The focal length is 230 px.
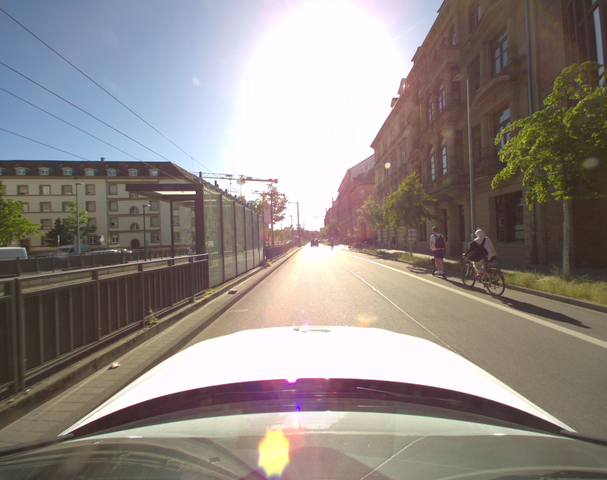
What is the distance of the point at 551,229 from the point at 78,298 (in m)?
14.8

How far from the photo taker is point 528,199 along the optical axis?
7.34 metres

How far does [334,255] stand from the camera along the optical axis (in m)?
21.8

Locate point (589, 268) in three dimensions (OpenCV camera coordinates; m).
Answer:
(10.57, 1.05, 8.22)

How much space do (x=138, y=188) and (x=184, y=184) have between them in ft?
3.84

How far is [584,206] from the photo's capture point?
8.74m

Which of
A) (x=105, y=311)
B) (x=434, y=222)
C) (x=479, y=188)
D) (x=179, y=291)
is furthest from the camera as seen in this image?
(x=434, y=222)

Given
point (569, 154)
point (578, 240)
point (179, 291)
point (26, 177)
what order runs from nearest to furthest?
point (179, 291) < point (569, 154) < point (578, 240) < point (26, 177)

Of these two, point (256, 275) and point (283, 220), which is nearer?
point (256, 275)

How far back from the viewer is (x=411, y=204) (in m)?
15.3

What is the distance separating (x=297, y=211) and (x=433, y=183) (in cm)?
3521

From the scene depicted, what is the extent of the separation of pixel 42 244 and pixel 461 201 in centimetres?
6594

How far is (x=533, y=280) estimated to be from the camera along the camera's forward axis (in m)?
6.59

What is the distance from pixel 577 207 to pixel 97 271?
14591 millimetres

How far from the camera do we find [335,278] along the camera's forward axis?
28.8 ft

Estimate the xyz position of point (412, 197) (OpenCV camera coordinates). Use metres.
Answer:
(7.31, -2.75, 15.07)

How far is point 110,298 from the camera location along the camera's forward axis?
2951mm

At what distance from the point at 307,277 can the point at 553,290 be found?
24.2ft

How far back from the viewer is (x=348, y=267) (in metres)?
12.8

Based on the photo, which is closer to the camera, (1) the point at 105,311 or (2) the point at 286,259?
(1) the point at 105,311

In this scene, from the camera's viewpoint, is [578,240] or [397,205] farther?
[397,205]

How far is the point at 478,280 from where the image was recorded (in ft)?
22.4

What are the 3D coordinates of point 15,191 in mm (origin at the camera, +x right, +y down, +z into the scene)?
(-52965, -8854, 43706)
